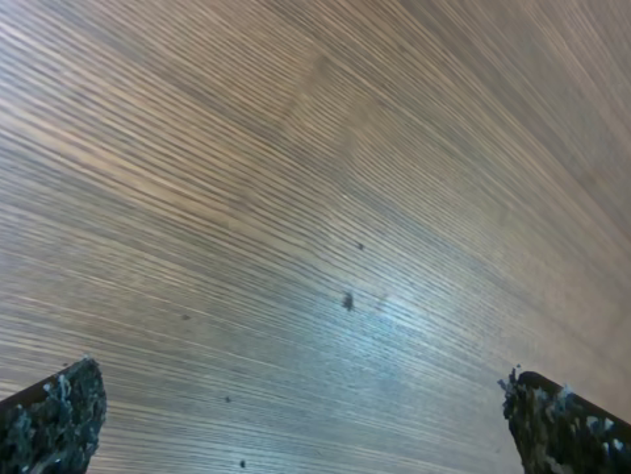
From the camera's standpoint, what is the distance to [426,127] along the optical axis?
0.243 m

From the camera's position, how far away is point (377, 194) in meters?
0.234

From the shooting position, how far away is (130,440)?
0.632 ft

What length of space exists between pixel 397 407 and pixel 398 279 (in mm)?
86

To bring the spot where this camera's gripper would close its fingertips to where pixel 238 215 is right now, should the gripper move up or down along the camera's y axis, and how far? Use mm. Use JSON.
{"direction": "up", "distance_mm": 44}

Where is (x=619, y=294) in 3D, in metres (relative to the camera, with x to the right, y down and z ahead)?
(0.278, 0.052, 0.386)

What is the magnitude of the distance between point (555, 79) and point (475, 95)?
7.9 centimetres

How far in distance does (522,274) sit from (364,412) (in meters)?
0.153

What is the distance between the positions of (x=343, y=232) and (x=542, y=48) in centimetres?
18.6

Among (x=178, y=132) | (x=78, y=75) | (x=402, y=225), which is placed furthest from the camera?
(x=402, y=225)

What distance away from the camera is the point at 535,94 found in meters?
0.281

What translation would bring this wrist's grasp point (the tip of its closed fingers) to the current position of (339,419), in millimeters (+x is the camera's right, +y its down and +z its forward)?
(16, 73, 155)

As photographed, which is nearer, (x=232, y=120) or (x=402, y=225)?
(x=232, y=120)

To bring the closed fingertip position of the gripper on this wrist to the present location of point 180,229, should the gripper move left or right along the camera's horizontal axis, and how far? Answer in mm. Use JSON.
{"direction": "left", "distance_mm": 58}

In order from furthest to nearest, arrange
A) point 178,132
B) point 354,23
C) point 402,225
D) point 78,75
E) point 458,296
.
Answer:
point 458,296
point 402,225
point 354,23
point 178,132
point 78,75

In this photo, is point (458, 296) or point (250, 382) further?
point (458, 296)

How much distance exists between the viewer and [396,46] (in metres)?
0.223

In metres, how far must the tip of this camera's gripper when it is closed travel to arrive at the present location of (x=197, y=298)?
0.114

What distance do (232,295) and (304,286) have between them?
0.039 m

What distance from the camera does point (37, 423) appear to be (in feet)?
0.237

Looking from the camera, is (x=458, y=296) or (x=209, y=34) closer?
(x=209, y=34)

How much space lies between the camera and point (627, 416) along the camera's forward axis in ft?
1.447

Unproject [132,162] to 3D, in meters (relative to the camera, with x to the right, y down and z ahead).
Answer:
(-0.075, -0.030, 0.172)

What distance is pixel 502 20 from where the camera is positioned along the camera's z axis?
10.07 inches

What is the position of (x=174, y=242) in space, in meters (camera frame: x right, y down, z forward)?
(-0.062, 0.003, 0.186)

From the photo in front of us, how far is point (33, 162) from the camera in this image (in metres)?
0.156

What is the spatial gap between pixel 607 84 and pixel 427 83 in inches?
7.09
